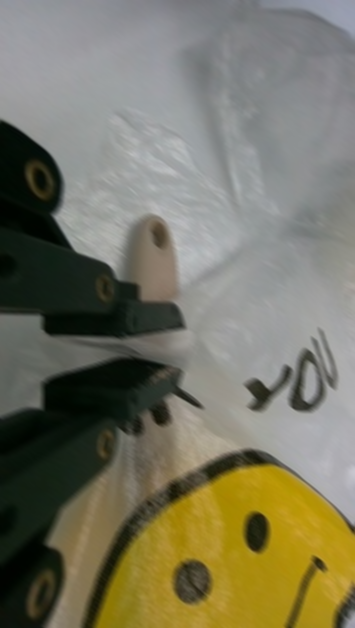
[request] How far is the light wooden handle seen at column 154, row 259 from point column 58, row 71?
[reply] 96 millimetres.
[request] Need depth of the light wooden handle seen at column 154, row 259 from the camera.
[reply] 129 millimetres.
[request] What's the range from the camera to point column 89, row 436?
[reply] 64 millimetres.
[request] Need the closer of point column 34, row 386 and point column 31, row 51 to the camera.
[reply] Point column 34, row 386.
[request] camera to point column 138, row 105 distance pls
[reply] 161 millimetres.
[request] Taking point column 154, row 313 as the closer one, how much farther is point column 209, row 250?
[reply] 84 millimetres.
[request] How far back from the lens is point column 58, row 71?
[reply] 140 millimetres.
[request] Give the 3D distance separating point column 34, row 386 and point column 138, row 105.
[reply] 143 millimetres.
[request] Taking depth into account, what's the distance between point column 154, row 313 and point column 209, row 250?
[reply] 93 millimetres.
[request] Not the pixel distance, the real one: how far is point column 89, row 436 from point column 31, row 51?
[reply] 159 millimetres.
